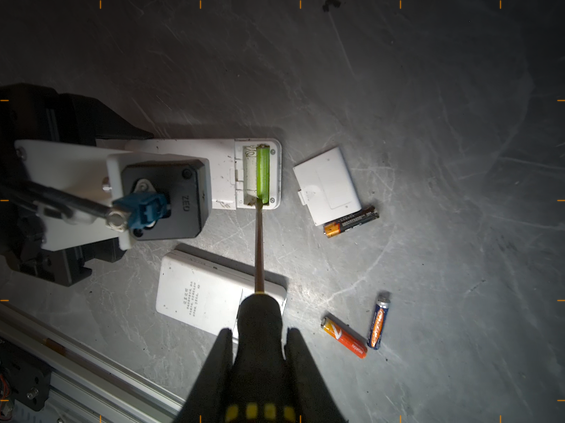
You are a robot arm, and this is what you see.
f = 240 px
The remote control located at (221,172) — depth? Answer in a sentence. That's 19.0 centimetres.
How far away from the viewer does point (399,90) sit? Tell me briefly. Somewhere near 18.1 centimetres.
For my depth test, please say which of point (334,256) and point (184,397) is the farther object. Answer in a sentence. Point (184,397), it's more distant.
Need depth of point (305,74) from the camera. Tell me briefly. Estimated at 18.5 centimetres.
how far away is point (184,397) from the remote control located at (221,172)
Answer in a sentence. I'd say 24.9 centimetres.
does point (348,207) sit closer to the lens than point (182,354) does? yes
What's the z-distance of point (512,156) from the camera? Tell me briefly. Approximately 18.2 centimetres.
